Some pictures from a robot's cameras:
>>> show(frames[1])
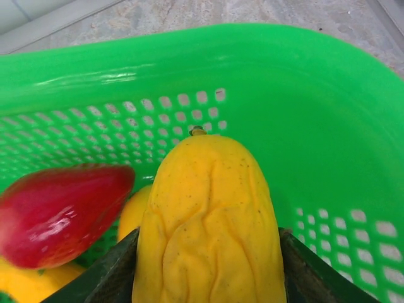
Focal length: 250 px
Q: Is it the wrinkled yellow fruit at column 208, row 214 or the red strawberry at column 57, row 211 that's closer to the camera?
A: The wrinkled yellow fruit.
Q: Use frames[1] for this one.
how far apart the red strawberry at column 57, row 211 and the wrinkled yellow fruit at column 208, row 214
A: 7.8 cm.
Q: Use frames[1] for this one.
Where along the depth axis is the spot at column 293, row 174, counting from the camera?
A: 12.2 cm.
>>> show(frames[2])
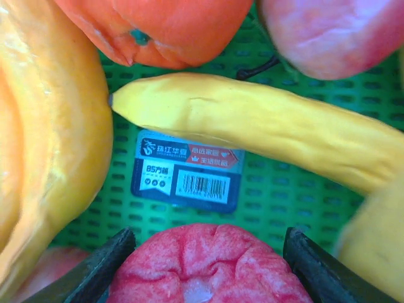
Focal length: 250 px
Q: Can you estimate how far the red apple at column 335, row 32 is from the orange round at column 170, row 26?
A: 4.6 cm.
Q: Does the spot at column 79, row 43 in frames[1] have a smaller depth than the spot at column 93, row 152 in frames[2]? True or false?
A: False.
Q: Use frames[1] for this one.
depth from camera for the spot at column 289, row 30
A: 8.1 cm.
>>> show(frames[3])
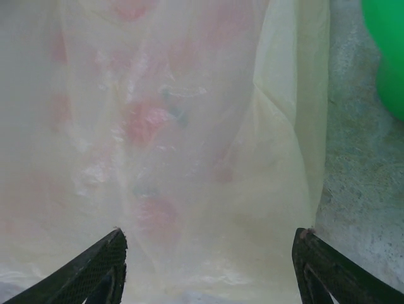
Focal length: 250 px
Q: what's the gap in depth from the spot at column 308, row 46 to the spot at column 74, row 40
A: 6.8 cm.
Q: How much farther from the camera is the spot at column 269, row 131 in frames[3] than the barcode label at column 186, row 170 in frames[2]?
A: 6.8 cm.
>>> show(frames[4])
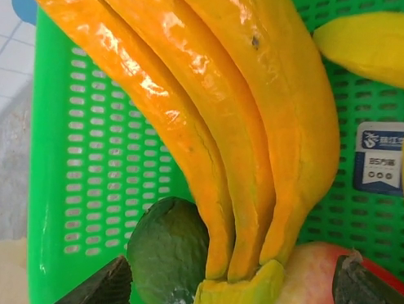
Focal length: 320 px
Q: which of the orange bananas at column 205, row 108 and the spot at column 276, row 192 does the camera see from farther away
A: The orange bananas at column 205, row 108.
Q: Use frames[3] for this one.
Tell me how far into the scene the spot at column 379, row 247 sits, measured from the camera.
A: 15.5 cm.
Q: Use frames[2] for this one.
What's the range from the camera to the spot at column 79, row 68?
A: 9.7 cm.
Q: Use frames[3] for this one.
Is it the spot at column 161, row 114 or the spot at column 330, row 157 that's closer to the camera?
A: The spot at column 330, row 157.
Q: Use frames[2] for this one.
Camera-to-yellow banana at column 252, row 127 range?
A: 8.4 cm.
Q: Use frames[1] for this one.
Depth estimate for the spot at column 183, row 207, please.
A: 7.7 cm.
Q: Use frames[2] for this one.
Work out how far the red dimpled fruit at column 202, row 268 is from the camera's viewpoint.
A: 7.6 cm.
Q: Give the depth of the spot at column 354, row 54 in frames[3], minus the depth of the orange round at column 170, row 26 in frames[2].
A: 11.7 cm.
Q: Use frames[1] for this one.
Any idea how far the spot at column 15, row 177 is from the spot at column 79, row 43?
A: 11.8 cm.
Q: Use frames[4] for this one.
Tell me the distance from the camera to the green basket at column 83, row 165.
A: 19.6 cm.
